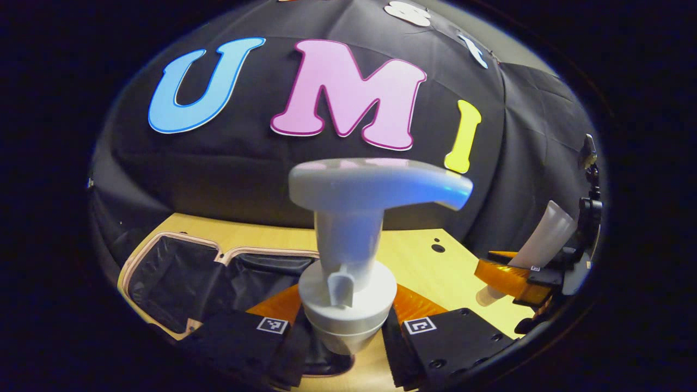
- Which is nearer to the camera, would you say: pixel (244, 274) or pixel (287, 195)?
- pixel (244, 274)
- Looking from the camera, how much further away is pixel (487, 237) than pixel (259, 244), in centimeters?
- 25.0 cm
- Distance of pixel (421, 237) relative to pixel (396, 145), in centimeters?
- 40.6 cm
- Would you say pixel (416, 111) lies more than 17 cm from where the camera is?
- yep
